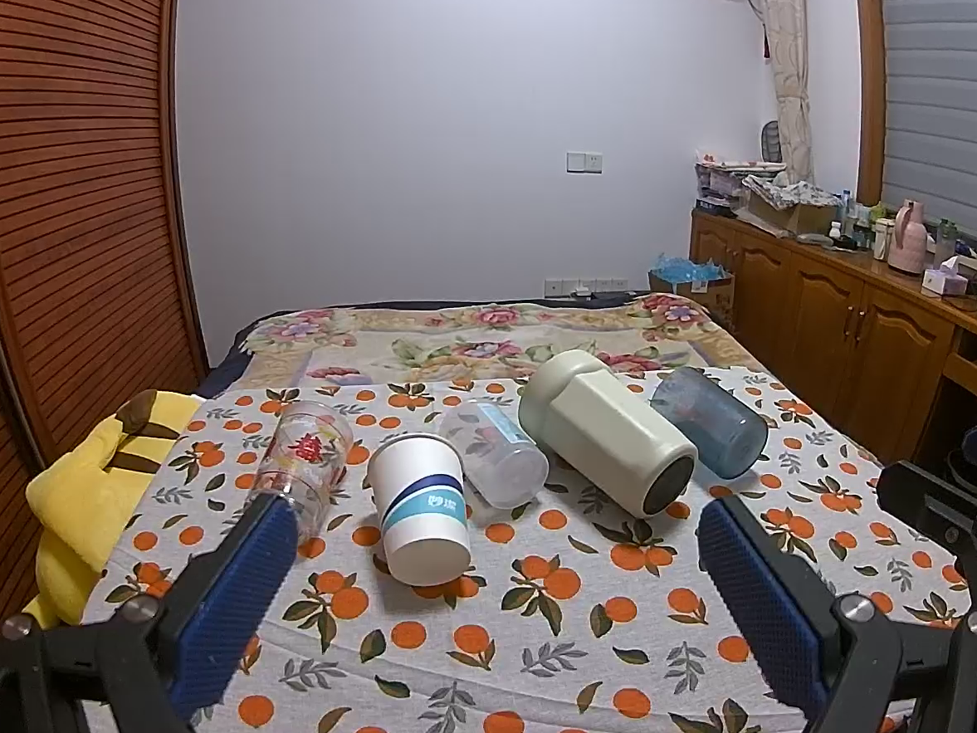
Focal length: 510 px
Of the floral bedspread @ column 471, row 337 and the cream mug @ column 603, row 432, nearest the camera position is the cream mug.
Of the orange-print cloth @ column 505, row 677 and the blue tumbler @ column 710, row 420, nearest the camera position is the orange-print cloth.
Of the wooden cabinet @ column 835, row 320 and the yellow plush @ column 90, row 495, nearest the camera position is the yellow plush.
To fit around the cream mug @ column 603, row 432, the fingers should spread 7 centimeters.
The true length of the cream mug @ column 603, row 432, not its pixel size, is 15 centimeters.
